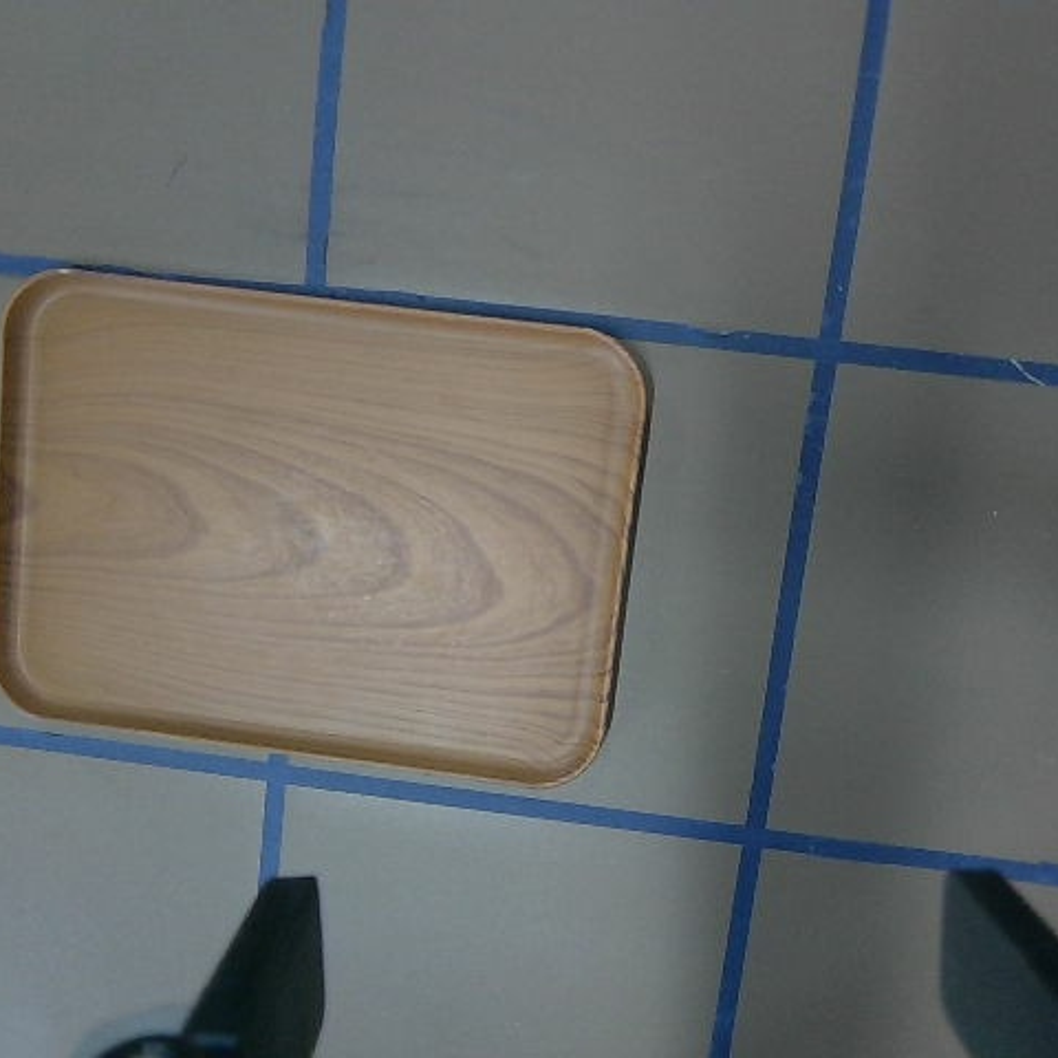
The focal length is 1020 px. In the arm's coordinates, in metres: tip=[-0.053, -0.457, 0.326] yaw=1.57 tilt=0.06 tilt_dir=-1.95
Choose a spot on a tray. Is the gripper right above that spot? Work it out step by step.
Tray: pixel (303, 523)
Spot straight below the gripper: (618, 589)
Gap right in the image ~ -0.155 m
Gap up in the image ~ 0.034 m
Image right, in the arm's axes = (cos(yaw), sin(yaw)) = (cos(1.57), sin(1.57)) = (0.001, 1.000)
Image up, in the arm's axes = (-sin(yaw), cos(yaw)) = (-1.000, 0.001)
Move = gap right * image right + gap up * image up = -0.155 * (0.001, 1.000) + 0.034 * (-1.000, 0.001) = (-0.034, -0.155) m
New position = tip + move = (-0.053, -0.457) + (-0.034, -0.155) = (-0.087, -0.612) m
Distance to move = sqrt((-0.034)**2 + (-0.155)**2) = 0.159 m
Lined up (within 0.02 m)? 0.159 >= 0.02, so no
